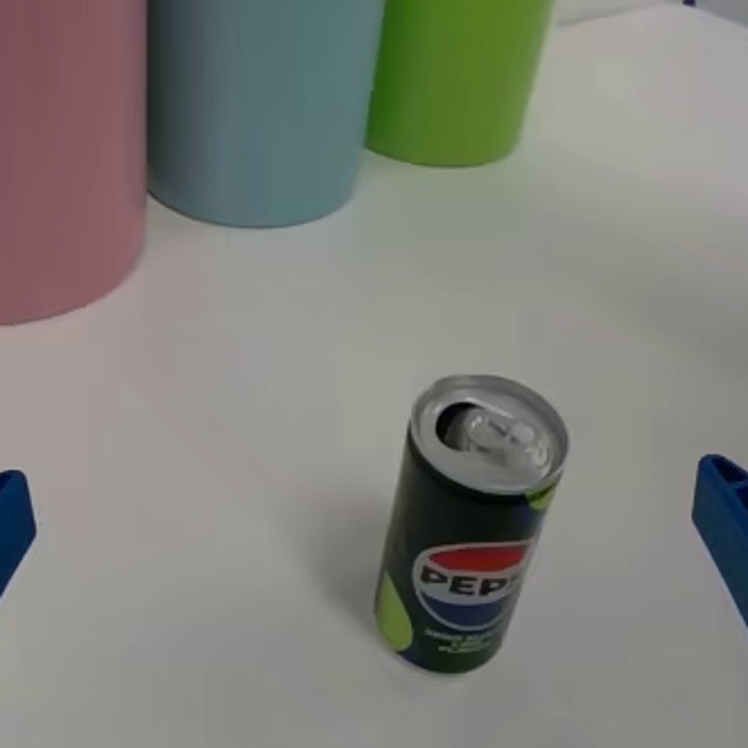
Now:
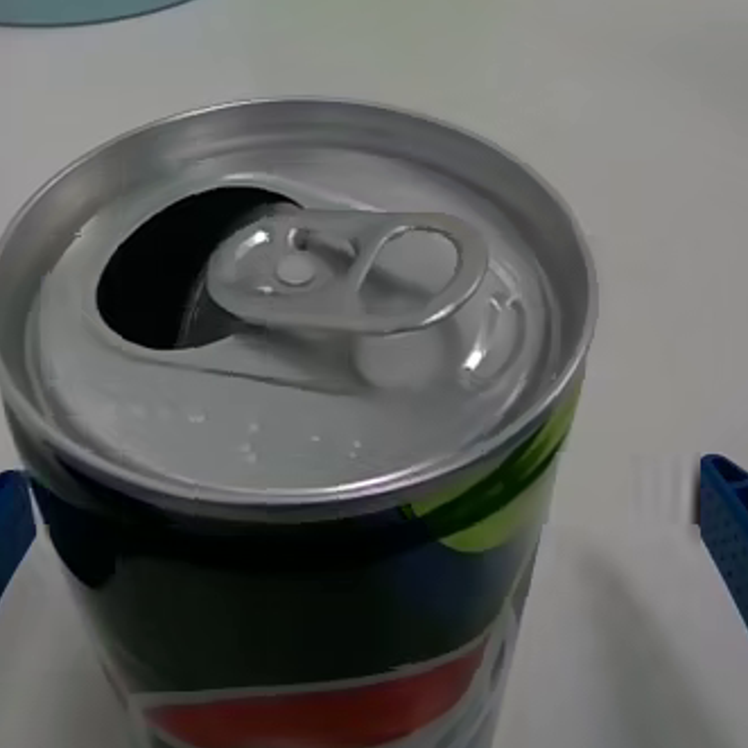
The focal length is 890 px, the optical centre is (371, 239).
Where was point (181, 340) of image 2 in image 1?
[457, 448]
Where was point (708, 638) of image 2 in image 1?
[600, 590]
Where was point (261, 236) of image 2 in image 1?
[479, 419]
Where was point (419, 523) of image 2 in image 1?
[521, 499]
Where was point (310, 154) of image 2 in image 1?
[485, 394]
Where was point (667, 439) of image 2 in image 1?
[591, 505]
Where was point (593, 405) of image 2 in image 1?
[557, 486]
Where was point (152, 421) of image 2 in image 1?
[458, 469]
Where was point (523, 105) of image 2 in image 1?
[529, 310]
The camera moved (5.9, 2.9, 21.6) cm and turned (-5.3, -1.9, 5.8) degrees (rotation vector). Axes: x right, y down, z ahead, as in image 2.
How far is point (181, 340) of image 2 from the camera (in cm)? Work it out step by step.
Same point in image 1: (457, 448)
Lens distortion: small
With the camera's turn undone = (457, 448) rotated by (5.3, 1.9, -5.8) degrees = (502, 352)
Shift in x = 502 - 181 = 321 px
Pixels from centre = 502 - 371 = 131 px
Depth = (focal length * move right - pixels from centre * move ahead) / shift = (890 * 5.9 - 131 * 21.6) / 321 = (5251 - 2829.6) / 321 = 2421.4 / 321 = 7.5 cm
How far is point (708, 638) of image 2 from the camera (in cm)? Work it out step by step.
Same point in image 1: (600, 590)
Lens distortion: small
With the camera's turn undone = (600, 590) rotated by (5.3, 1.9, -5.8) degrees = (654, 475)
Shift in y = 475 - 638 = -163 px
Pixels from centre = 475 - 239 = 236 px
Depth = (focal length * move down - pixels from centre * move ahead) / shift = (890 * 2.9 - 236 * 21.6) / (-163) = (2581 - 5097.6) / (-163) = -2516.6 / (-163) = 15.4 cm
